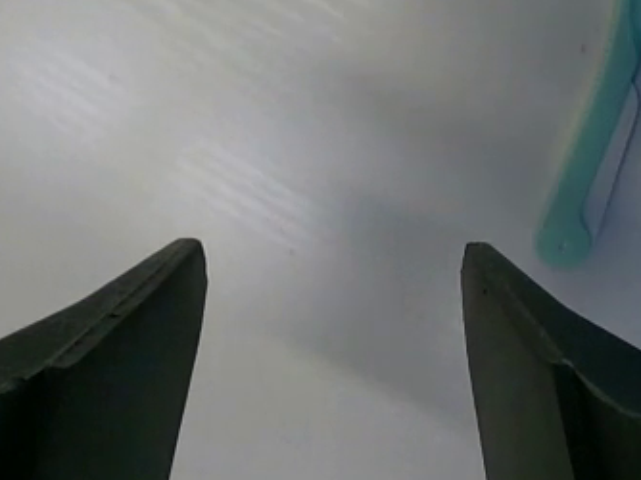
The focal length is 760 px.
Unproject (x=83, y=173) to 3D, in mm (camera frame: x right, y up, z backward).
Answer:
(-70, 20, -227)

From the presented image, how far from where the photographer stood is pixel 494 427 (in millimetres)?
118

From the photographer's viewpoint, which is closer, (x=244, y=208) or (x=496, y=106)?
(x=496, y=106)

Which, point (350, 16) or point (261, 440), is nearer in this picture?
point (350, 16)

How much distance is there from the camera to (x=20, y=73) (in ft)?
0.71

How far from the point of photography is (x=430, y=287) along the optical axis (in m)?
0.22

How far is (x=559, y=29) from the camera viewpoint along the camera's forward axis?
0.19 metres

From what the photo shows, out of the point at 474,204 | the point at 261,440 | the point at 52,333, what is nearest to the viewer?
the point at 52,333

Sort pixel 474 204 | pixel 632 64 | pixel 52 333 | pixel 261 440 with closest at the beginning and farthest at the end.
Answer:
pixel 52 333, pixel 632 64, pixel 474 204, pixel 261 440

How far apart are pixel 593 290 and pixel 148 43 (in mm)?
144

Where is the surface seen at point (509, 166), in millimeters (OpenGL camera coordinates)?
(52, 20, -204)

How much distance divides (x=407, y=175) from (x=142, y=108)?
78 millimetres

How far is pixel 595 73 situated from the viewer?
0.622 ft

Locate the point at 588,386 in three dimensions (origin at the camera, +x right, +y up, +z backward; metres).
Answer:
(0.028, -0.015, -0.078)

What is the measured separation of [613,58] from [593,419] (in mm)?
143

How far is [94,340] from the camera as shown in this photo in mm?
97

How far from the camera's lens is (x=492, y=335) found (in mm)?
118

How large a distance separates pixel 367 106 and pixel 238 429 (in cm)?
11.7

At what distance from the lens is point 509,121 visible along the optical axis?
0.20 metres

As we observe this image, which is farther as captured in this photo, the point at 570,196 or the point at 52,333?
the point at 570,196

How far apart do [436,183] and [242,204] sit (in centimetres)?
5.7

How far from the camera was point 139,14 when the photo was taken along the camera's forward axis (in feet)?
0.67

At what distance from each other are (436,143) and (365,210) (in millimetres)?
29
